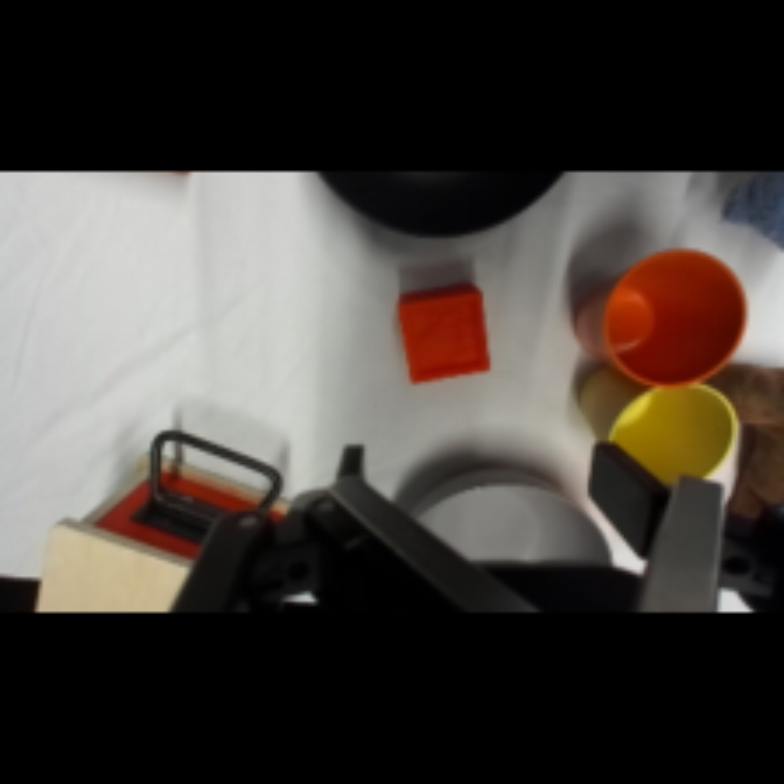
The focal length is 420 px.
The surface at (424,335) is 4.9 centimeters above the tabletop.
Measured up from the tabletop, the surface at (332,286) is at 0.0 centimeters.
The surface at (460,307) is 5.0 centimeters above the tabletop.
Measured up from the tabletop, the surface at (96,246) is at 0.0 centimeters.
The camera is 33.6 centimeters above the tabletop.
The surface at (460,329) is 4.9 centimeters above the tabletop.
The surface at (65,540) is 11.1 centimeters above the tabletop.
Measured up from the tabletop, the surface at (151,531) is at 7.8 centimeters.
